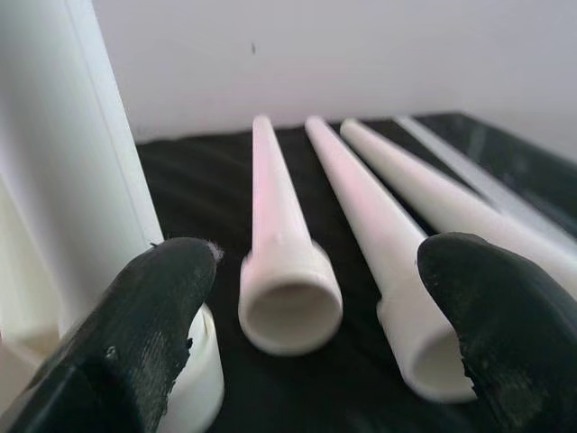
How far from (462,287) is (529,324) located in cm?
1.7

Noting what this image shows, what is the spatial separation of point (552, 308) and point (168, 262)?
7.2 cm

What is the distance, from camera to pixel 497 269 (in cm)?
7.4

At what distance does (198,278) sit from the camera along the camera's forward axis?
0.086 metres

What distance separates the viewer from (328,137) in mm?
441

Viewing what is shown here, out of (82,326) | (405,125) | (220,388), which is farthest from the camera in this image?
(405,125)

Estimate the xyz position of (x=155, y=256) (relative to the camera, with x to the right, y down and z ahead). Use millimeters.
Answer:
(-29, 8, 78)

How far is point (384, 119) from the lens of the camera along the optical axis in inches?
22.78

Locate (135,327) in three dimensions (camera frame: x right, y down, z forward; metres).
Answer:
(-0.026, 0.018, 0.061)

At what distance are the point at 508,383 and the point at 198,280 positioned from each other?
6.6 cm

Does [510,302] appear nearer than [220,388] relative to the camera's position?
Yes

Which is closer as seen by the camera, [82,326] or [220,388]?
[82,326]

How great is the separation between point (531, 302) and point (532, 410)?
0.059 feet

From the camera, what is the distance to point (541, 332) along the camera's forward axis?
0.062 m

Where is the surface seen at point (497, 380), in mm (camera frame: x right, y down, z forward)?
(39, 31, 69)

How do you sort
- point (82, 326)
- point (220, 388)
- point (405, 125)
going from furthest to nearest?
point (405, 125) → point (220, 388) → point (82, 326)

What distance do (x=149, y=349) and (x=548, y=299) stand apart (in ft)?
0.228

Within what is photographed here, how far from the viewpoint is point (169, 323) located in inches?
2.74

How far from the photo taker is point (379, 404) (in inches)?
6.58

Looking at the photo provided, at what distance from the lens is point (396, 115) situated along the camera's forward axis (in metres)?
0.581

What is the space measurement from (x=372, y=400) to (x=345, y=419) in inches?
0.62

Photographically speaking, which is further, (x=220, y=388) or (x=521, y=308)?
(x=220, y=388)

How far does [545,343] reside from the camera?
61 mm
